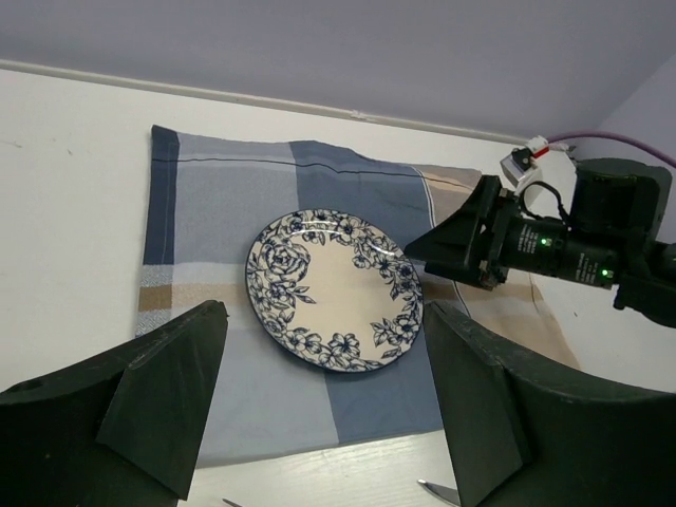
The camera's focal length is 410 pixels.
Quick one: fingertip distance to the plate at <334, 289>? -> around 34.0 centimetres
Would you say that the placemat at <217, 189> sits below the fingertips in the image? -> no
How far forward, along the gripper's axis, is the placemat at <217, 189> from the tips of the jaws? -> around 31.0 centimetres
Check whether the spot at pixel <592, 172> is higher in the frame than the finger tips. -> yes
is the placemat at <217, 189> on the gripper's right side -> no
